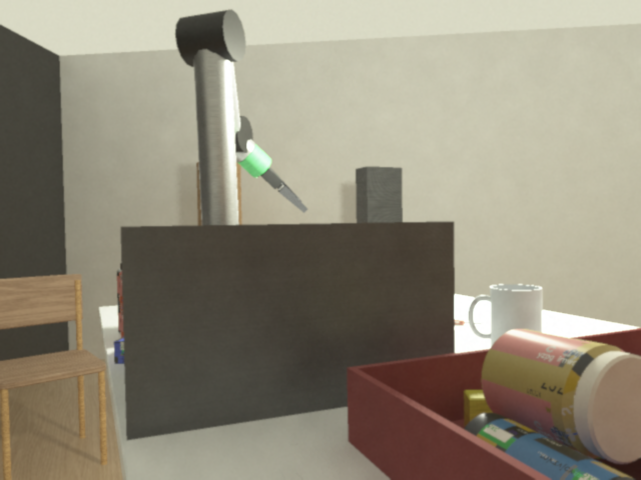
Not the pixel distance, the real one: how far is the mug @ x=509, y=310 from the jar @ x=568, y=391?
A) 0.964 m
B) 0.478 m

B

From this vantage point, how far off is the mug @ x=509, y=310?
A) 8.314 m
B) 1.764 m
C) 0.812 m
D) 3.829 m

C

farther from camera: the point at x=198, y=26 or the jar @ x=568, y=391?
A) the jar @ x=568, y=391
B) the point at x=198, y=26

B

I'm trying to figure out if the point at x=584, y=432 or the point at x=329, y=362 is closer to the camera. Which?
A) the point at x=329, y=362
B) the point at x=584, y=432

B

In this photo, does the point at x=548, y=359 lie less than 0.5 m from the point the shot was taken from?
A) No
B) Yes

B

